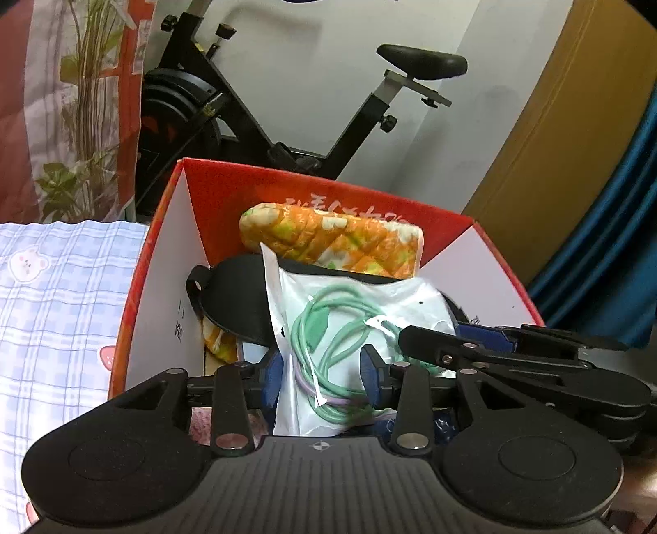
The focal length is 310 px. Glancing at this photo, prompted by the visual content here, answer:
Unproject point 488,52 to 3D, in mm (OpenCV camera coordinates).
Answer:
(517, -702, 653)

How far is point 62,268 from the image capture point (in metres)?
0.241

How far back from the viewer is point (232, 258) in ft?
0.768

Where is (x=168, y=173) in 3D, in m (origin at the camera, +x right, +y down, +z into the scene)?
(-0.501, -0.342, 0.867)

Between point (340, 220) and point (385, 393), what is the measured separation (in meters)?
0.190

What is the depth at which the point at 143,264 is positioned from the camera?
5.41 inches

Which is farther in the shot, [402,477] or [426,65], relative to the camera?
[426,65]

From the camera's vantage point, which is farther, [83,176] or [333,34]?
[333,34]

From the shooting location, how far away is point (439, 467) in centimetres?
5.0

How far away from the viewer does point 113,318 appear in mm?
232

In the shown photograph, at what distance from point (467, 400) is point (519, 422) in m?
0.017

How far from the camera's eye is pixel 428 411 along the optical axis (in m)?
0.069

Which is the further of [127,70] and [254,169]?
[127,70]

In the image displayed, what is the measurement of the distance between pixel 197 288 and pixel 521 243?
750 millimetres

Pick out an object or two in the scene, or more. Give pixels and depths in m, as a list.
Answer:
- open red-and-white cardboard box (159, 288): 0.154 m

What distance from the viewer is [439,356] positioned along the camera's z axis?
0.139 meters

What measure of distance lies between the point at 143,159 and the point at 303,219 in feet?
2.851

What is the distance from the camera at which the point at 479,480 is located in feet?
0.140
